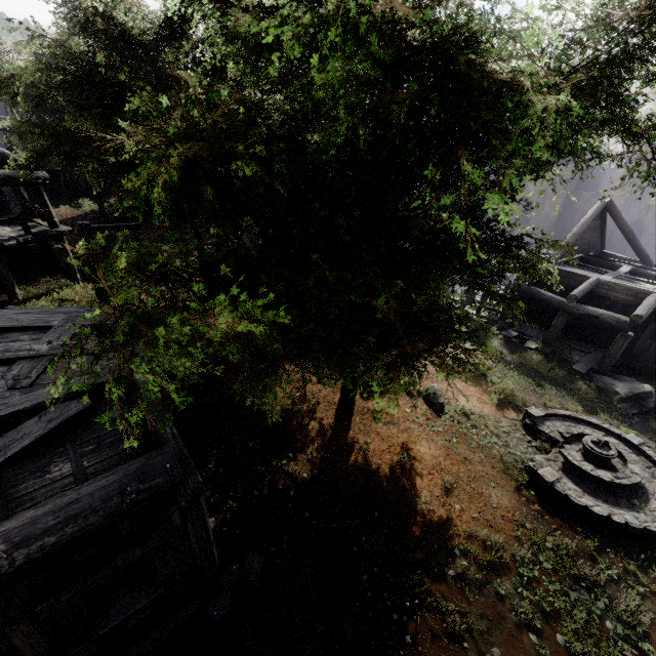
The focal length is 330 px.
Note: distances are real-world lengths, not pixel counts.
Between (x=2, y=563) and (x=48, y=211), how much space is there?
16609mm

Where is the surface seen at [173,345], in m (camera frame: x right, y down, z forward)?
(-1.44, 0.17, 3.07)

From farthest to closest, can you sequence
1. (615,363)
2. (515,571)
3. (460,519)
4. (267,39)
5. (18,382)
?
(615,363), (460,519), (515,571), (18,382), (267,39)

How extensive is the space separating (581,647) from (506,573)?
4.56ft

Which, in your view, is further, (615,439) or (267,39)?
(615,439)

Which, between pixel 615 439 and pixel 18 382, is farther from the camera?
pixel 615 439

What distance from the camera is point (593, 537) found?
7.71m

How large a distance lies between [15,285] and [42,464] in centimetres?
1438

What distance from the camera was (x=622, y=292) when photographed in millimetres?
14633

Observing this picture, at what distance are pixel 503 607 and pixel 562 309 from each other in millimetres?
12560

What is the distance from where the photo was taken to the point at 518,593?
652cm

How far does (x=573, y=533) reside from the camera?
25.4 feet

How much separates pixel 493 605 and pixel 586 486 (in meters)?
4.46

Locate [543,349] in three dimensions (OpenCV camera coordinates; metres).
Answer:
(10.02, 0.98, 15.23)

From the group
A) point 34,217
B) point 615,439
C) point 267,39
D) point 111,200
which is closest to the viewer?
point 267,39

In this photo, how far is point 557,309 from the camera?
1481 centimetres

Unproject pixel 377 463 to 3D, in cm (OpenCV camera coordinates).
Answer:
(135, 368, 889)

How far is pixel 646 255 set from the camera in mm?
18406

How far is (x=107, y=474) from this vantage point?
3924 millimetres

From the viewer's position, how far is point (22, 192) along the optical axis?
1550 centimetres

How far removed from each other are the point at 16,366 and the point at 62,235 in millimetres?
12914

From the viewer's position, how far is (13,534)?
3.27 m

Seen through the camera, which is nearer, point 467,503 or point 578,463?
point 467,503
